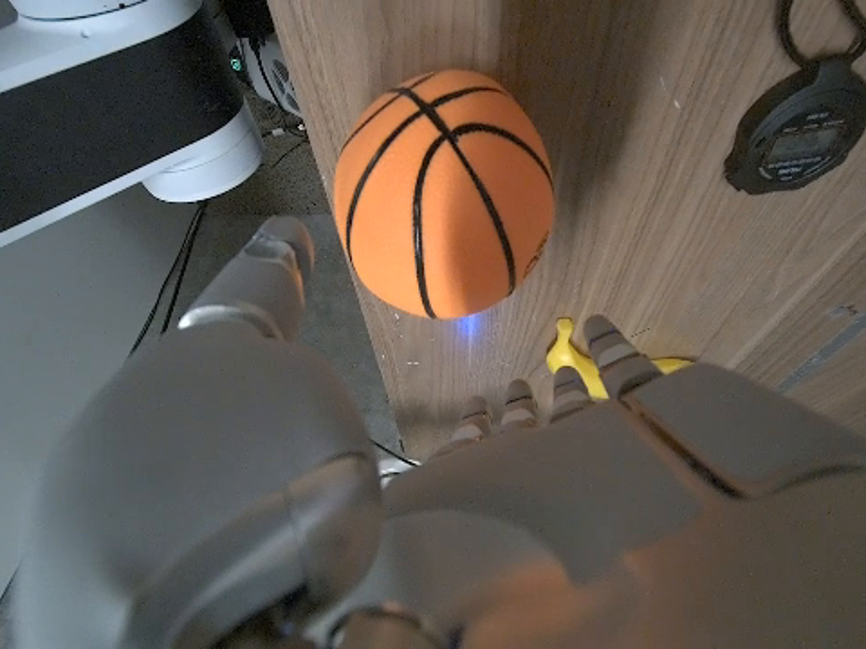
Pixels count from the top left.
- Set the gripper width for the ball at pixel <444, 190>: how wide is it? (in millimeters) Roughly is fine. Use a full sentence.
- To fit around the ball at pixel <444, 190>, the fingers should spread 105mm.
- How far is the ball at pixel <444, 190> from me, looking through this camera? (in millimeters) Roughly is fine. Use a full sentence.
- The ball at pixel <444, 190> sits 169mm from the camera.
